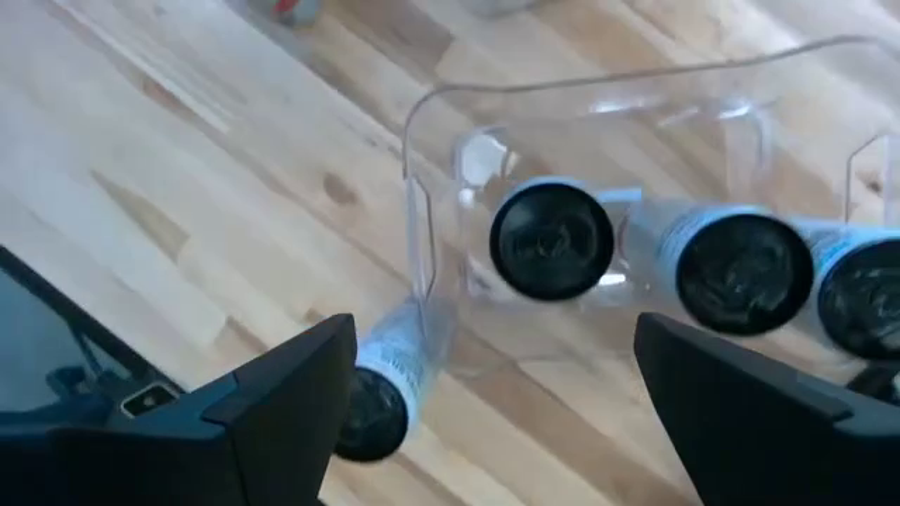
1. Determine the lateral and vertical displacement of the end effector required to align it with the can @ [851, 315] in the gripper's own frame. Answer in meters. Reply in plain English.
To line the gripper up with the can @ [851, 315] in its own frame, it should move 0.148 m to the right and 0.032 m down.
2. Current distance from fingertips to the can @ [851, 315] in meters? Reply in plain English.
The fingertips are 0.166 m from the can @ [851, 315].
